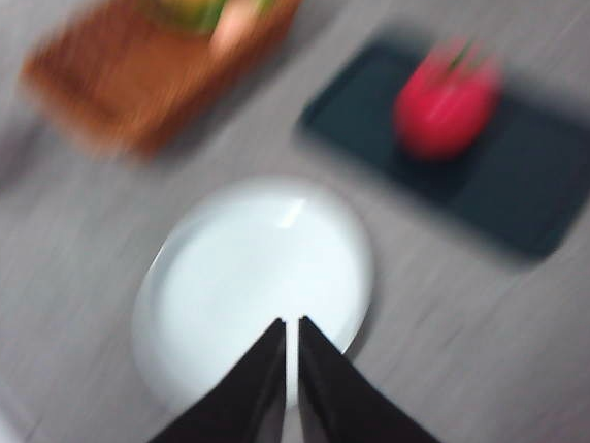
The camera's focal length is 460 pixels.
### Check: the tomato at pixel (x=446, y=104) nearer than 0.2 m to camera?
nope

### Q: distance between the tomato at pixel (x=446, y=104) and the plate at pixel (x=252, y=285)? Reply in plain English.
Just about 0.22 m.

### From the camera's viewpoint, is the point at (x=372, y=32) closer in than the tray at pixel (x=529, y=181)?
nope

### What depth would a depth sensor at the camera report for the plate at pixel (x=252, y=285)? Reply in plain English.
Looks like 0.40 m.

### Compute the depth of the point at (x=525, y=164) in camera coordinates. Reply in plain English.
Estimated at 0.42 m.

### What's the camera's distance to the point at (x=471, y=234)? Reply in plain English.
Estimated at 0.39 m.

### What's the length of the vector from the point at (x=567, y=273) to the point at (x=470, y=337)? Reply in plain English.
It's about 0.09 m.

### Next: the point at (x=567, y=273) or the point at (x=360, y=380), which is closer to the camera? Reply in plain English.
the point at (x=360, y=380)

